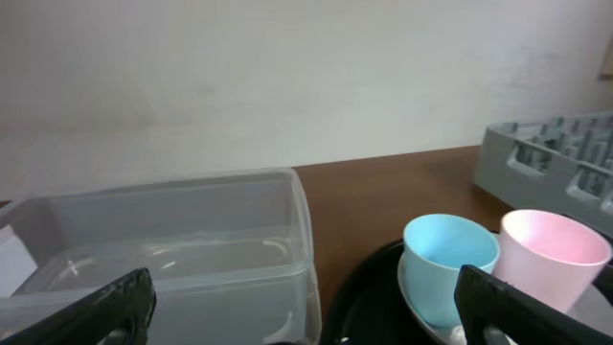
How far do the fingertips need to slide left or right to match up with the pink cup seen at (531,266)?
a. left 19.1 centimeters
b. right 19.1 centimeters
b
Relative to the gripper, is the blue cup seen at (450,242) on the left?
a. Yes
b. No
b
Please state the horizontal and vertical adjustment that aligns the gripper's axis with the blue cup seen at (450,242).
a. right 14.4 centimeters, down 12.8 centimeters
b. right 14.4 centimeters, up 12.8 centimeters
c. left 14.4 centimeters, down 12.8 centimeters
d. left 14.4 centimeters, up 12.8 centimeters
a
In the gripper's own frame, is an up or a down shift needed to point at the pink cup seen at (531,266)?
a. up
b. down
b
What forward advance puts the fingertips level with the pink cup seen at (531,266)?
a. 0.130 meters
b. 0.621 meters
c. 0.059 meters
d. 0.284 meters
a
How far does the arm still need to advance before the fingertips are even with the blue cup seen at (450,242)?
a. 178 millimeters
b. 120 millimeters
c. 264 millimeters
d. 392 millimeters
a
